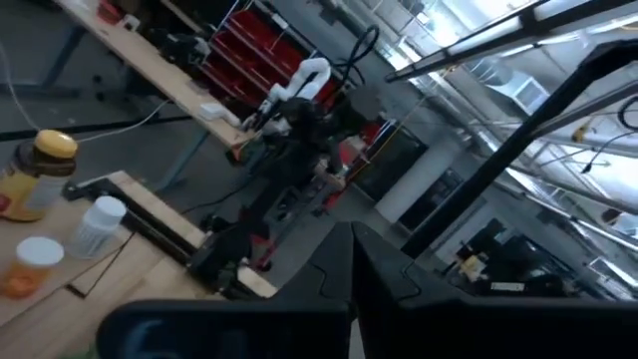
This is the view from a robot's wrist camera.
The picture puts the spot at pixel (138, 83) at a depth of 3.22 m.
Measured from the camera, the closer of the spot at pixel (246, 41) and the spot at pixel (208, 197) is the spot at pixel (208, 197).
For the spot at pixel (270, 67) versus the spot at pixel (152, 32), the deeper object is the spot at pixel (270, 67).
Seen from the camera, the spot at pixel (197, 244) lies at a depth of 0.96 m.
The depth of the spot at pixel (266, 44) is 4.49 m.
